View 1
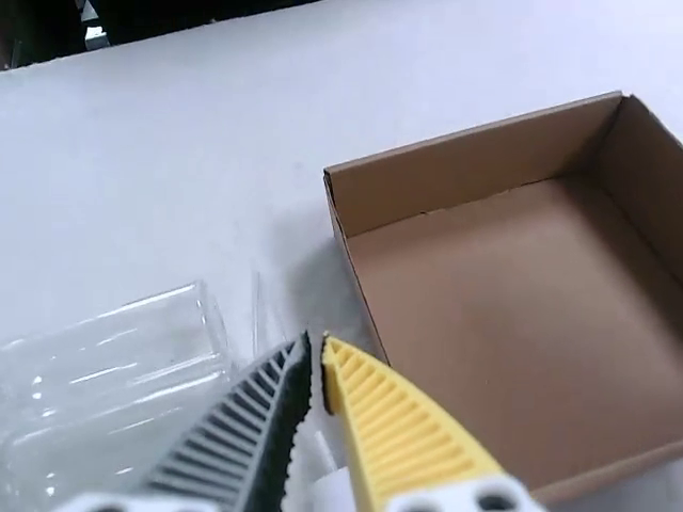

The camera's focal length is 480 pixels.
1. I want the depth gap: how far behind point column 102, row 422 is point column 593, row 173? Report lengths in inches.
2.8
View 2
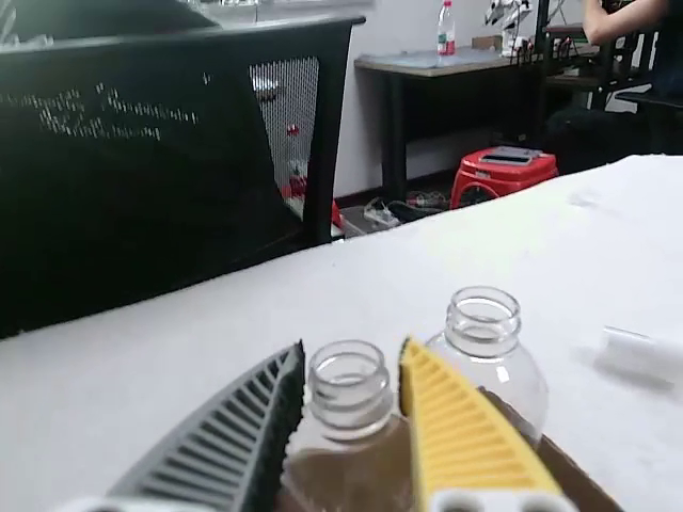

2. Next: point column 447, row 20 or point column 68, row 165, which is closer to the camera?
point column 68, row 165
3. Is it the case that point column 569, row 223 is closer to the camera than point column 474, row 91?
yep
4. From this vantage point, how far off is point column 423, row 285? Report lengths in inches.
14.2
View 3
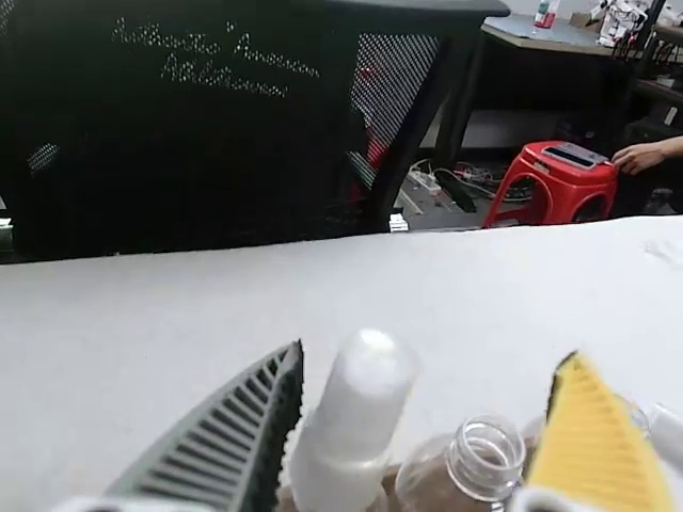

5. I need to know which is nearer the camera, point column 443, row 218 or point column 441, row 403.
point column 441, row 403
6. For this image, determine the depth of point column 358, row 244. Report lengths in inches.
14.5
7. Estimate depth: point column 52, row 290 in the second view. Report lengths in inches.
19.0
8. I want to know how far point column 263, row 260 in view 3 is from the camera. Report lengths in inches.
13.1
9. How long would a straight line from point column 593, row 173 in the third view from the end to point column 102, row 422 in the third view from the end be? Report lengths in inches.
11.3
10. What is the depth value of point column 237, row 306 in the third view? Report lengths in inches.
11.5
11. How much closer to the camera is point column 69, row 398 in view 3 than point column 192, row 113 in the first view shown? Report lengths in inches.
4.5
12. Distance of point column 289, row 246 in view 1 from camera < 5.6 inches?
nope
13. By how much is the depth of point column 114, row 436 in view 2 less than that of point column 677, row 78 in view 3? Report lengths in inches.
51.7
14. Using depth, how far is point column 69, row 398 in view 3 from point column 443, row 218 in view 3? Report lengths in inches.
60.0
